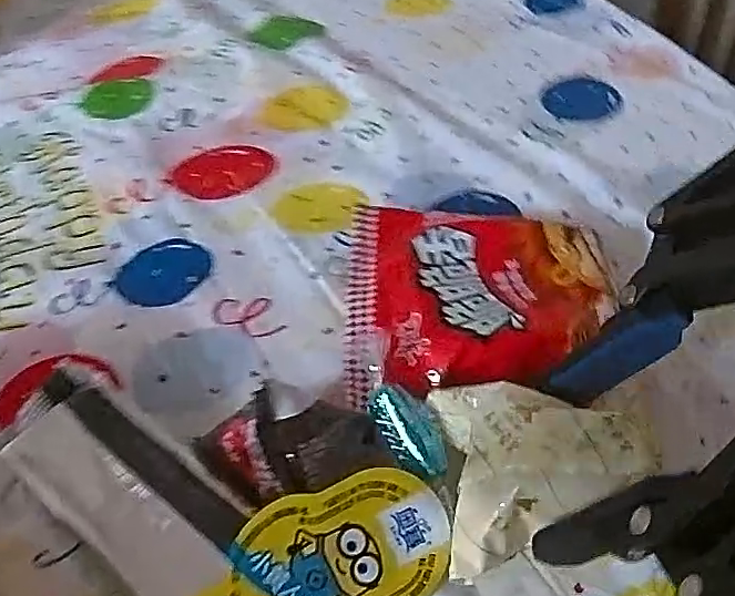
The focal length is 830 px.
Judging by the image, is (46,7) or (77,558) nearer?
(77,558)

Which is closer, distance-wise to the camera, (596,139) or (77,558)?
(77,558)

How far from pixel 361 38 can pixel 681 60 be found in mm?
196

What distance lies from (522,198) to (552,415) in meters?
0.163

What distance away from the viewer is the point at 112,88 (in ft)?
1.459

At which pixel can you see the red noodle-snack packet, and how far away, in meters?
(480, 301), 0.289 meters

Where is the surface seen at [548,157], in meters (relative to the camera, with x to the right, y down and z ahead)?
(0.089, -0.070, 0.400)

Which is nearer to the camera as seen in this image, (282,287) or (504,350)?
(504,350)

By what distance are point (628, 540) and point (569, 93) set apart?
0.309 metres

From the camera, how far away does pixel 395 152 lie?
40.3 cm

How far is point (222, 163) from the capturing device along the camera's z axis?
0.401m

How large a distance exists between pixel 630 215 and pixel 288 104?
18.5cm

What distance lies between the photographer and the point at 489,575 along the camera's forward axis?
24.9cm

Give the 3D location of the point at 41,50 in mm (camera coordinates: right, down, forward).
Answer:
(-205, -166, 491)

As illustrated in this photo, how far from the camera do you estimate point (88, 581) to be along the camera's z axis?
247 millimetres

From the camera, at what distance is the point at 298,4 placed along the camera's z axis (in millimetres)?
525

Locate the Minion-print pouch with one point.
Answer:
(313,581)

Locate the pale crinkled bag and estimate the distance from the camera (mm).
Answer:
(534, 458), 235 mm

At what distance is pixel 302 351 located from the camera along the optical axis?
12.36 inches

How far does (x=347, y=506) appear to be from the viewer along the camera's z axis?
0.776 feet
